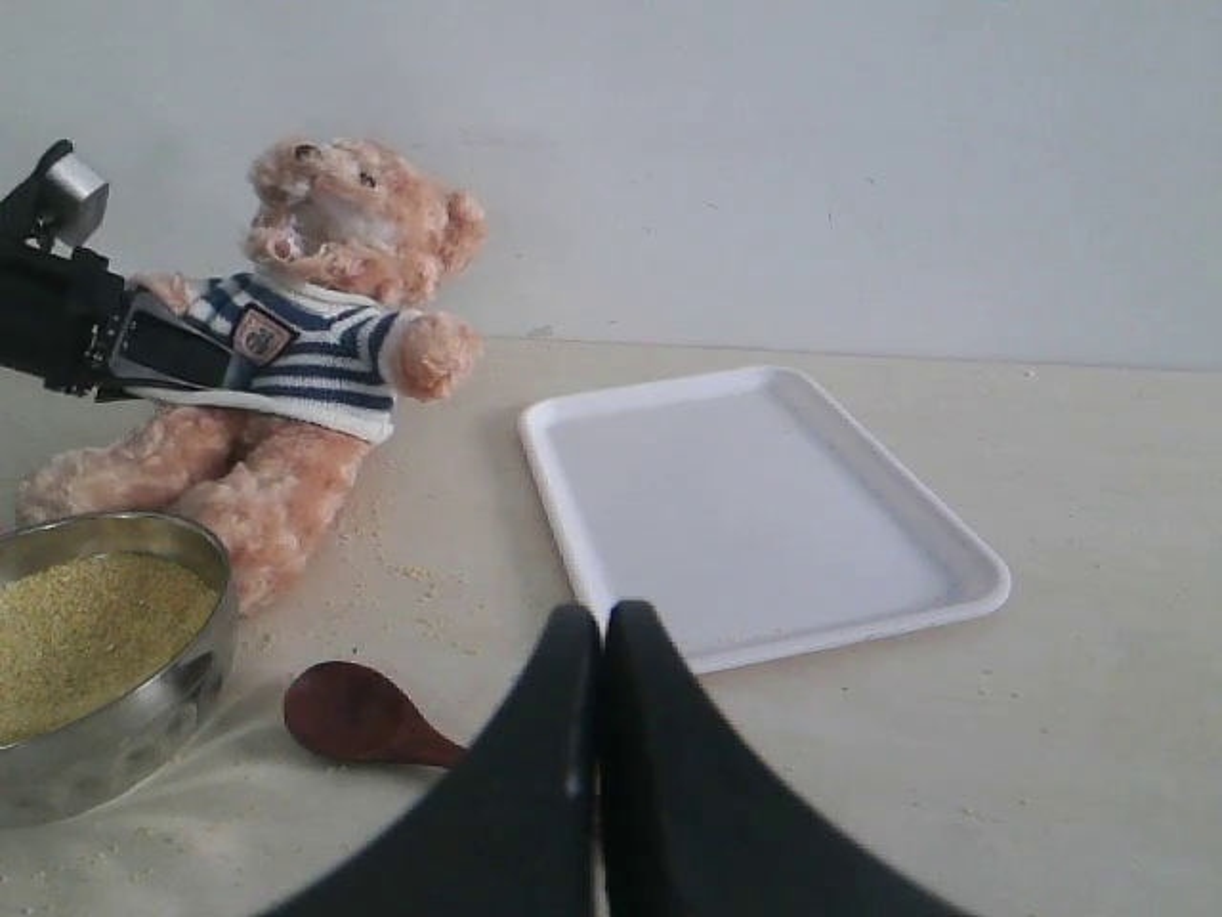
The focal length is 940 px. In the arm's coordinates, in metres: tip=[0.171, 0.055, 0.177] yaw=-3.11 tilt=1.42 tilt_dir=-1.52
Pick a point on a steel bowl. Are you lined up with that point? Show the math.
Steel bowl: pixel (62, 772)
Spot straight below the gripper: below the picture
Offset right in the picture ≈ -0.186 m
Offset up in the picture ≈ 0.126 m
Picture right, in the arm's axes = (cos(yaw), sin(yaw)) = (cos(-3.11), sin(-3.11)) = (-1.000, -0.032)
Picture up, in the arm's axes = (-sin(yaw), cos(yaw)) = (0.032, -1.000)
Move = offset right × picture right + offset up × picture up = -0.186 × (-1.000, -0.032) + 0.126 × (0.032, -1.000) = (0.190, -0.120) m
Target = tip + move = (0.171, 0.055) + (0.190, -0.120) = (0.361, -0.065) m
Length of the move = √(0.190² + (-0.120)²) = 0.225 m
Lined up (within 0.02 m)? 0.225 ≥ 0.02, so no
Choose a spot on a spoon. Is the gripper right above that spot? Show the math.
Spoon: pixel (346, 711)
Spot straight below the gripper: below the picture
Offset right in the picture ≈ -0.113 m
Offset up in the picture ≈ 0.182 m
Picture right, in the arm's axes = (cos(yaw), sin(yaw)) = (cos(-3.11), sin(-3.11)) = (-1.000, -0.032)
Picture up, in the arm's axes = (-sin(yaw), cos(yaw)) = (0.032, -1.000)
Move = offset right × picture right + offset up × picture up = -0.113 × (-1.000, -0.032) + 0.182 × (0.032, -1.000) = (0.119, -0.178) m
Target = tip + move = (0.171, 0.055) + (0.119, -0.178) = (0.290, -0.123) m
Length of the move = √(0.119² + (-0.178)²) = 0.214 m
Lined up (within 0.02 m)? 0.214 ≥ 0.02, so no
